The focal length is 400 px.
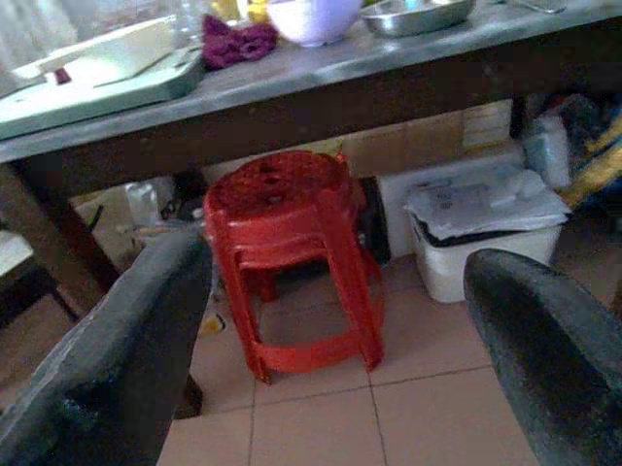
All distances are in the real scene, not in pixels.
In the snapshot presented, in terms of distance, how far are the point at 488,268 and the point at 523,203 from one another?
91.5cm

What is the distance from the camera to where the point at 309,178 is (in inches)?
30.95

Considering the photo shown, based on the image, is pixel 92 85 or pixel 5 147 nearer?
pixel 5 147

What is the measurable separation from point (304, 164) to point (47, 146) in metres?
0.474

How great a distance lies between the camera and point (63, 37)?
96.6 cm

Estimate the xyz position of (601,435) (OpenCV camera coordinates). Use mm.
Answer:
(42, 29, 58)

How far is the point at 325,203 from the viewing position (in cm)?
72.6

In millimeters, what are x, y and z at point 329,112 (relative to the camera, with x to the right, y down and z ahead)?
(19, -155, 501)

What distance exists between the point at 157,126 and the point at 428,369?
2.493ft

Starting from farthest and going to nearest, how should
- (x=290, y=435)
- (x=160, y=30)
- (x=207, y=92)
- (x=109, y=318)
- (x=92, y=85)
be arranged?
(x=290, y=435) → (x=160, y=30) → (x=92, y=85) → (x=207, y=92) → (x=109, y=318)

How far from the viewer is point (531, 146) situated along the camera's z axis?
101.1 cm

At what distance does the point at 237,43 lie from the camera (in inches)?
23.06

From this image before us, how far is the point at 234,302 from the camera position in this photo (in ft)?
2.741

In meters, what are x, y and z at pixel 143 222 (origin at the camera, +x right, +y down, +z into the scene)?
(-0.470, -0.032, 1.080)

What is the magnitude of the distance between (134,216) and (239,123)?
71.0cm

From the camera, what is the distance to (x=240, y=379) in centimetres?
99.5

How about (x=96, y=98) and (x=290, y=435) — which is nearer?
(x=96, y=98)

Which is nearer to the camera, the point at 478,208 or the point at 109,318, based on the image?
the point at 109,318

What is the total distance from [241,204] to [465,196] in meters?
0.536

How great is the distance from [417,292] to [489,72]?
0.709 metres

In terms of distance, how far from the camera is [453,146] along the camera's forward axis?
3.391 feet

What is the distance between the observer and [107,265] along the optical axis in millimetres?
686

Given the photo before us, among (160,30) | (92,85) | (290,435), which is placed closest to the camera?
(92,85)
